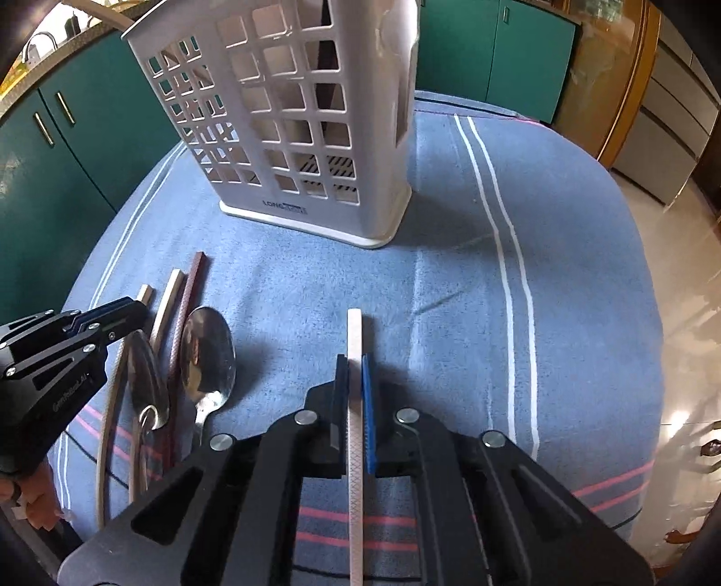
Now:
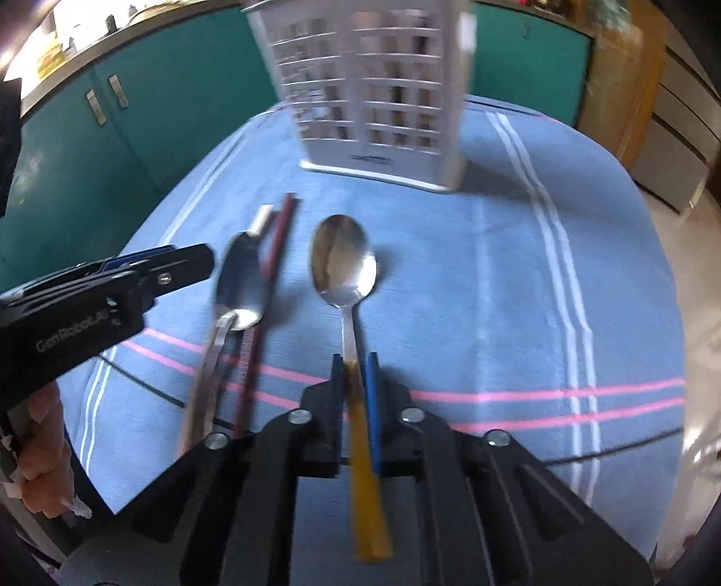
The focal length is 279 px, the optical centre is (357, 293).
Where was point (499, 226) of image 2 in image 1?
[441, 299]
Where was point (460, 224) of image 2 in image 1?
[388, 299]
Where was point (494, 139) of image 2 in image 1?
[453, 156]
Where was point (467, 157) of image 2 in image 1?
[413, 187]
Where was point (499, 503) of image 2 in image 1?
on the gripper
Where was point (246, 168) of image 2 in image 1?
[167, 209]
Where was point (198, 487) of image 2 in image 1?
on the gripper
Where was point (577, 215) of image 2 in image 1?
[550, 267]
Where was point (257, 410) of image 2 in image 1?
hidden
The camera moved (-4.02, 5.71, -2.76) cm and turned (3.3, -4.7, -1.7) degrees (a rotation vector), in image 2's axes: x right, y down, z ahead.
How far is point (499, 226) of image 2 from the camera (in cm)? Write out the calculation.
In image 1: (441, 299)
Lens distortion: too large to triangulate
Depth by eye ≈ 16.6 cm
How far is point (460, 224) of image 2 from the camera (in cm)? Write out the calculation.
In image 1: (388, 299)
Lens distortion: too large to triangulate
Depth by eye ≈ 17.1 cm
